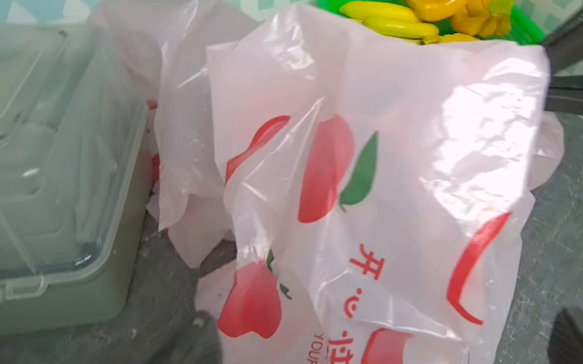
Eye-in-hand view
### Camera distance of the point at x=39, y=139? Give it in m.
Maybe 0.370 metres.

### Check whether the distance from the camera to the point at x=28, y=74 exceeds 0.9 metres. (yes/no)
no

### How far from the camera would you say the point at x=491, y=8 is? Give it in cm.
71.5 centimetres or so.

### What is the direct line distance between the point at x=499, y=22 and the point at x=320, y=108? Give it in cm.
They're about 66.8 centimetres apart.

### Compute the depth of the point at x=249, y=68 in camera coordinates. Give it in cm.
I'd say 23.8 centimetres.

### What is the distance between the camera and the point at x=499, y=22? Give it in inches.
Close to 28.4 inches.

